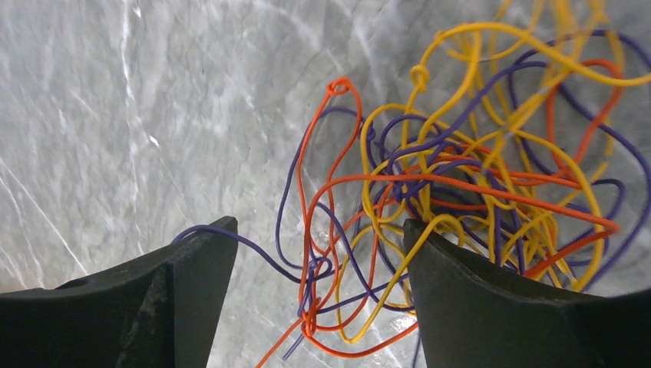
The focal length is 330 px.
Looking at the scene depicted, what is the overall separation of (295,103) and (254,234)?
8.2 centimetres

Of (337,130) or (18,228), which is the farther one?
(18,228)

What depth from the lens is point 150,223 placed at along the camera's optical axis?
22.8cm

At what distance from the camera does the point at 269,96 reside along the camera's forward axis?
0.166m

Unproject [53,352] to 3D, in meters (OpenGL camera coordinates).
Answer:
(-0.047, -0.029, -0.055)

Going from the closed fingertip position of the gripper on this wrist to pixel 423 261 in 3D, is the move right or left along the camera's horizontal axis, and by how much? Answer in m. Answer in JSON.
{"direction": "right", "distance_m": 0.038}

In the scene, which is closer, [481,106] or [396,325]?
[481,106]

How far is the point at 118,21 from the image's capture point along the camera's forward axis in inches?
7.35

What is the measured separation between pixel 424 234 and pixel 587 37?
8.9 cm

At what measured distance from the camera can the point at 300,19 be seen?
14.9 centimetres

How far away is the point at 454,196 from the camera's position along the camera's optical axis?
14.1cm

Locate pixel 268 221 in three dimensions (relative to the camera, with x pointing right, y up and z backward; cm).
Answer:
(-3.6, -2.3, -19.0)

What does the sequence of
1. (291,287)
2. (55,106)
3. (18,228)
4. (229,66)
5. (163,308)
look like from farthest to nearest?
(18,228) > (55,106) > (291,287) > (229,66) > (163,308)

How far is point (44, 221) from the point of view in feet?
0.908

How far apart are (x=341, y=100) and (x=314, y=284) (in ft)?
0.330

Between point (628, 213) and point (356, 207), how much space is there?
0.109m

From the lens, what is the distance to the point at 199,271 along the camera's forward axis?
0.354ft

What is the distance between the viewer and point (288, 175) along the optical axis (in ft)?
0.576

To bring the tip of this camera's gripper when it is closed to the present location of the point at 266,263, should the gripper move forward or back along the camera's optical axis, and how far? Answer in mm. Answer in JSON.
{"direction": "forward", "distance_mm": 50}

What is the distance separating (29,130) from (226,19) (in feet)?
0.655

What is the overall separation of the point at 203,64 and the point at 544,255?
0.603 feet

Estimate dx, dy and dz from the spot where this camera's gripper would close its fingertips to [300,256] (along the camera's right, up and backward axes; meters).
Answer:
(-0.012, -0.023, -0.039)

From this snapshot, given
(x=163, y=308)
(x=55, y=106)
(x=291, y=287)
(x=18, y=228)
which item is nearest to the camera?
(x=163, y=308)

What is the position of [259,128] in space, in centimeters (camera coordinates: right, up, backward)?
(-3.7, 2.8, -17.3)

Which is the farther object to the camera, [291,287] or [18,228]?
[18,228]

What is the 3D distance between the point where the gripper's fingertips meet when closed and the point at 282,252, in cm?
5.3

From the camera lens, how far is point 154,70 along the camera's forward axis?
188 mm
